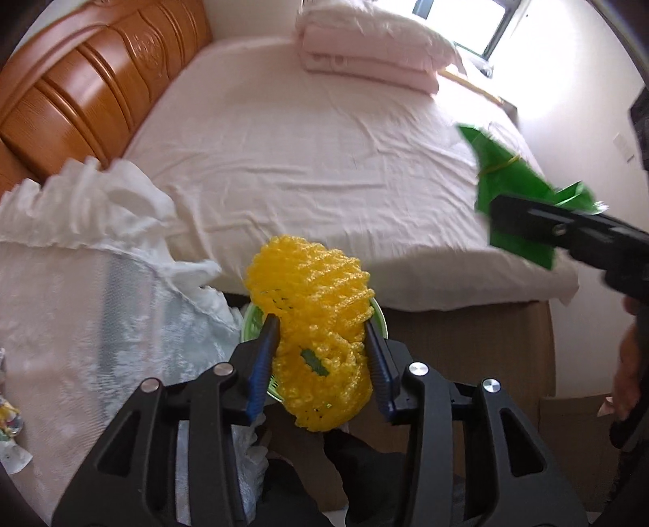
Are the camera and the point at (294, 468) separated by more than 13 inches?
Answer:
Yes.
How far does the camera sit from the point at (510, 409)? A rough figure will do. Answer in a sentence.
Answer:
The z-distance from the camera to the point at (510, 409) is 2 inches.
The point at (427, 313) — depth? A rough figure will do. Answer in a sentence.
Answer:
The estimated depth of the point at (427, 313) from the camera is 39 inches.
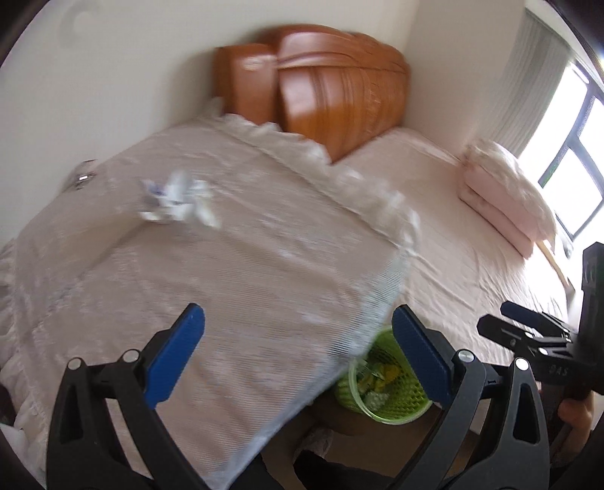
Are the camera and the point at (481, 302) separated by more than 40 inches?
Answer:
No.
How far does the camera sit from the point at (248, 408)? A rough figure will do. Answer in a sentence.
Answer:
The z-distance from the camera to the point at (248, 408) is 7 inches.
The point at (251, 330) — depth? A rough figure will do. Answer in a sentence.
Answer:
The estimated depth of the point at (251, 330) from the camera is 9 inches.
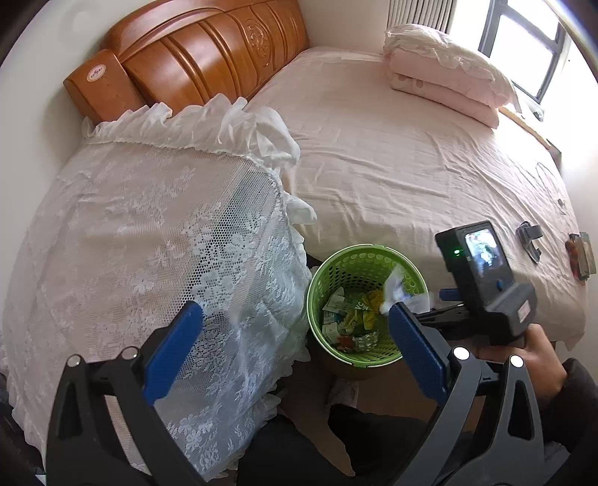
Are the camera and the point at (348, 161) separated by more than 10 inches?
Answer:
Yes.
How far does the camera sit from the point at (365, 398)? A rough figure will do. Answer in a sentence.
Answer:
The z-distance from the camera to the point at (365, 398) is 30 inches.
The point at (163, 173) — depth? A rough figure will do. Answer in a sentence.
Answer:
The estimated depth of the point at (163, 173) from the camera is 10 inches.
